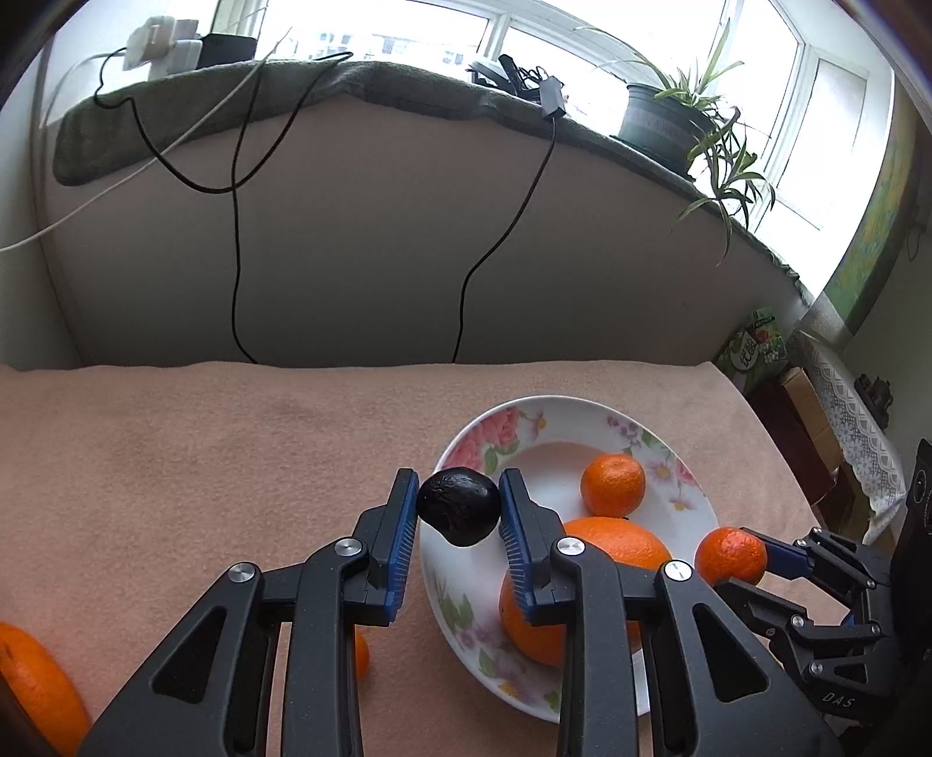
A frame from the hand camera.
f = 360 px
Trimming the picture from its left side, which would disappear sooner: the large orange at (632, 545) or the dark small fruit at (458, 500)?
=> The dark small fruit.
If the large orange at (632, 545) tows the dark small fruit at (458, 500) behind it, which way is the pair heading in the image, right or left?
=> Right.
